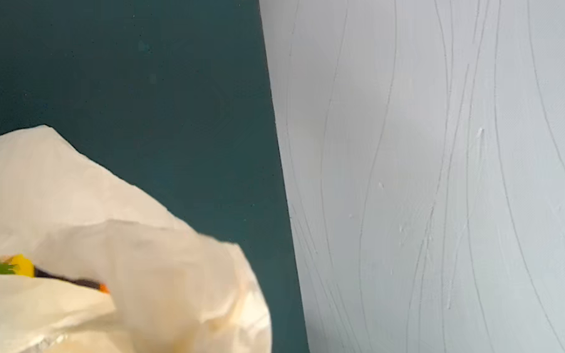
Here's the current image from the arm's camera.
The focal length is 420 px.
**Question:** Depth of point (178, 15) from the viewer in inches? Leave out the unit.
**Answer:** 22.5

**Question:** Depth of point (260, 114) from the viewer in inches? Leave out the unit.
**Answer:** 29.2

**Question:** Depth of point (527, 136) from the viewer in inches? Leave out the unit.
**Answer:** 25.6

